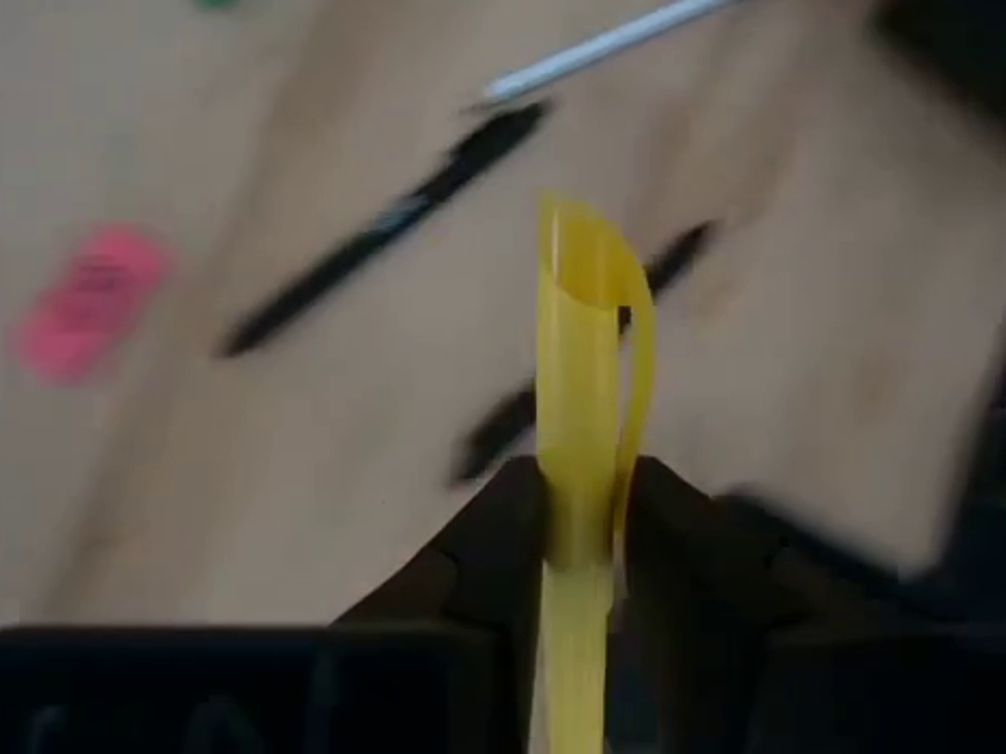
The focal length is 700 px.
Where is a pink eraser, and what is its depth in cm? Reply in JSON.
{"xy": [80, 319], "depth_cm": 21.2}
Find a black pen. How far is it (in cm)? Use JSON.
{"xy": [507, 130], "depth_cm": 25.8}
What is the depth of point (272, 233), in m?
0.23
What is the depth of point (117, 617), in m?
0.22
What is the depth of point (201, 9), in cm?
22.4
